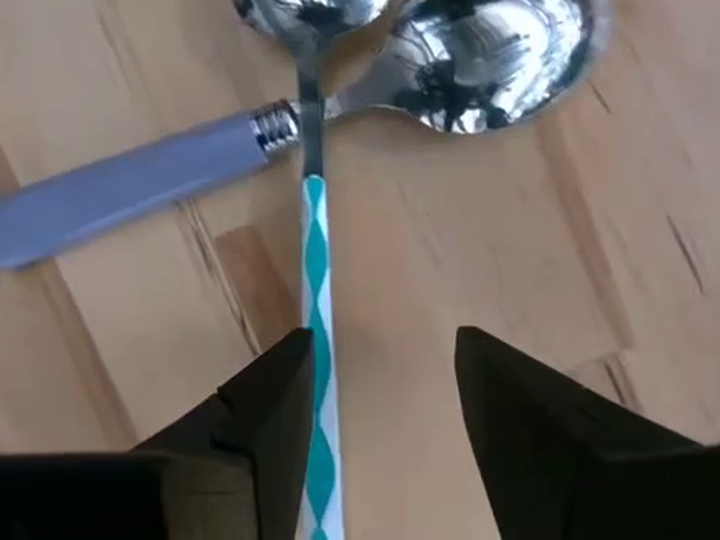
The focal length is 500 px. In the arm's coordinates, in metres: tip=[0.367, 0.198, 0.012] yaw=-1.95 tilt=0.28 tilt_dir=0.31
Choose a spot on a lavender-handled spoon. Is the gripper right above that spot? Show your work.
Lavender-handled spoon: at (119, 193)
Spot straight below the gripper: (395, 331)
Error right in the image ≈ -0.066 m
Error up in the image ≈ 0.032 m
Image right, in the arm's axes = (cos(yaw), sin(yaw)) = (cos(-1.95), sin(-1.95)) = (-0.370, -0.929)
Image up, in the arm's axes = (-sin(yaw), cos(yaw)) = (0.929, -0.370)
Move = error right × image right + error up × image up = -0.066 × (-0.370, -0.929) + 0.032 × (0.929, -0.370) = (0.054, 0.049) m
Target = tip + move = (0.367, 0.198) + (0.054, 0.049) = (0.421, 0.247) m
Length of the move = √(0.054² + 0.049²) = 0.073 m
Lined up (within 0.02 m)? 0.073 ≥ 0.02, so no
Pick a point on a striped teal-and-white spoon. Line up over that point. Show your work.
Striped teal-and-white spoon: at (315, 295)
Spot straight below the gripper: (395, 331)
Error right in the image ≈ -0.017 m
Error up in the image ≈ 0.010 m
Image right, in the arm's axes = (cos(yaw), sin(yaw)) = (cos(-1.95), sin(-1.95)) = (-0.370, -0.929)
Image up, in the arm's axes = (-sin(yaw), cos(yaw)) = (0.929, -0.370)
Move = error right × image right + error up × image up = -0.017 × (-0.370, -0.929) + 0.010 × (0.929, -0.370) = (0.016, 0.012) m
Target = tip + move = (0.367, 0.198) + (0.016, 0.012) = (0.383, 0.210) m
Length of the move = √(0.016² + 0.012²) = 0.02000 m
Lined up before moving (within 0.02 m)? 0.02000 ≥ 0.02, so no
